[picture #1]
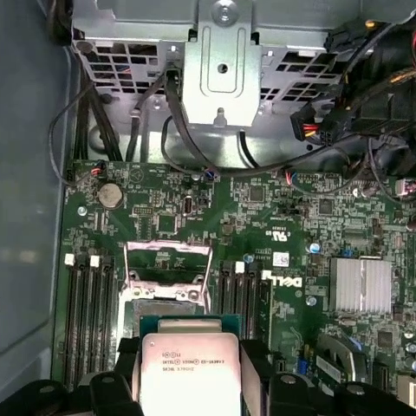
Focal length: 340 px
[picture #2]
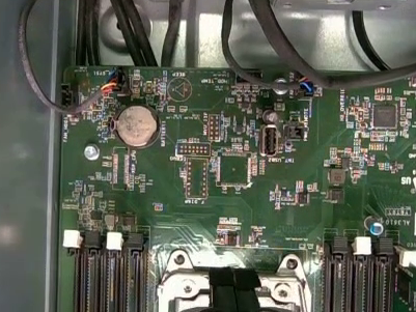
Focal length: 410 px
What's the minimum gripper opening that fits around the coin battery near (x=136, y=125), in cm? Maybe 2 cm.
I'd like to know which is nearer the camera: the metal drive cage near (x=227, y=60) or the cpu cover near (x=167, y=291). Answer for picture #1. The metal drive cage is nearer.
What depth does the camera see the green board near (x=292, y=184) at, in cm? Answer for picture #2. Maybe 20 cm.
